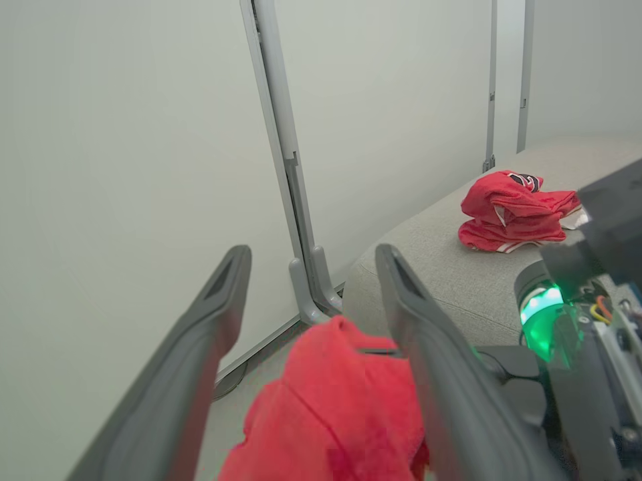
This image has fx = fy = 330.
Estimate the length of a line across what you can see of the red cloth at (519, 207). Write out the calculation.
Physical size ~ 10.7 cm
Endpoints: (517, 246), (522, 174)
Size in the image = sqrt((522 - 517)**2 + (246 - 174)**2) = 72 px
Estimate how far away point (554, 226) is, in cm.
45.7
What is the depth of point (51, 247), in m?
0.491
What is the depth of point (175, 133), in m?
0.584
